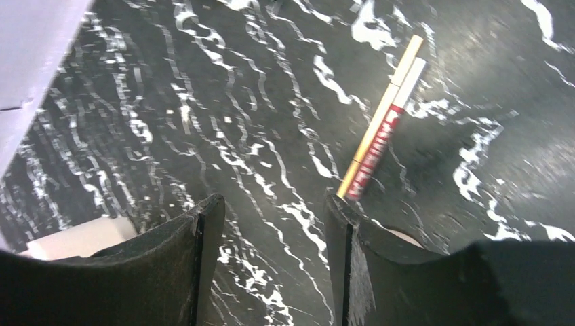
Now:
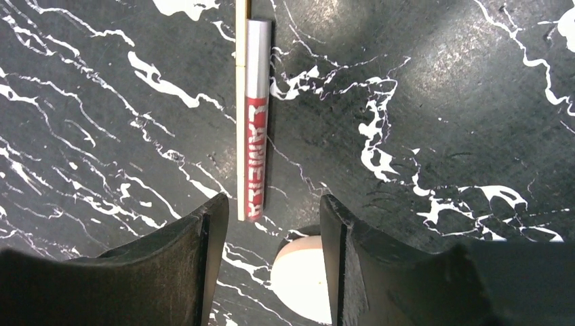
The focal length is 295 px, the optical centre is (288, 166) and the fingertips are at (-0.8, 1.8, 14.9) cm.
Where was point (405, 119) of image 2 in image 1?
[500, 157]
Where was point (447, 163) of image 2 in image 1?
[523, 198]
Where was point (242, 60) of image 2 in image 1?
[399, 82]
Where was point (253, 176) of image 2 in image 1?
[369, 162]
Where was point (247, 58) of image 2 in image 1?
[404, 81]
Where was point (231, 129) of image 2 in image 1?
[364, 126]
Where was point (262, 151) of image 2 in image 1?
[385, 146]
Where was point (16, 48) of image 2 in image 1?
[240, 33]
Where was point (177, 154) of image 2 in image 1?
[313, 133]
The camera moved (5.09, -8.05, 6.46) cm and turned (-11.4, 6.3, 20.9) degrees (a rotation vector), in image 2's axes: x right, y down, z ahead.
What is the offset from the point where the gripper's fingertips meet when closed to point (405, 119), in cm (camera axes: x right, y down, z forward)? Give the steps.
Same point in image 1: (500, 157)
Lens distortion: small
With the camera's turn undone = (500, 157) rotated by (11.4, -6.3, -20.9) degrees = (437, 32)
Parallax in y = 32 - 119 = -87 px
Pixels from centre = 32 - 166 = -134 px
Depth = (focal length · move down - pixels from centre · move ahead) / parallax = (295 · (-8.05) - (-134) · 6.46) / (-87) = (-2374.75 - (-865.64)) / (-87) = -1509.11 / (-87) = 17.3 cm
Right of the camera = (x - centre x) · depth / focal length = (405 - 288) · 17.3 / 295 = 6.9 cm
Down from the camera = (y - centre y) · depth / focal length = (119 - 166) · 17.3 / 295 = -2.8 cm
From the fingertips = (right, down, depth) - fingertips = (6.9, -2.8, 17.3) - (-0.8, 1.8, 14.9) = (7.7, -4.6, 2.4) cm
If I closed now, would that point be between the fingertips? no
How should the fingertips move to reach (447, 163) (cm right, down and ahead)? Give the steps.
Same point in image 1: (523, 198)
Lens distortion: small
With the camera's turn undone = (523, 198) rotated by (11.4, -6.3, -20.9) degrees = (466, 64)
Parallax in y = 64 - 163 = -99 px
Pixels from centre = 64 - 166 = -102 px
Depth = (focal length · move down - pixels from centre · move ahead) / parallax = (295 · (-8.05) - (-102) · 6.46) / (-99) = (-2374.75 - (-658.92)) / (-99) = -1715.83 / (-99) = 17.3 cm
Right of the camera = (x - centre x) · depth / focal length = (447 - 288) · 17.3 / 295 = 9.3 cm
Down from the camera = (y - centre y) · depth / focal length = (163 - 166) · 17.3 / 295 = -0.2 cm
From the fingertips = (right, down, depth) - fingertips = (9.3, -0.2, 17.3) - (-0.8, 1.8, 14.9) = (10.1, -2.0, 2.4) cm
If I closed now, would that point be between the fingertips? no
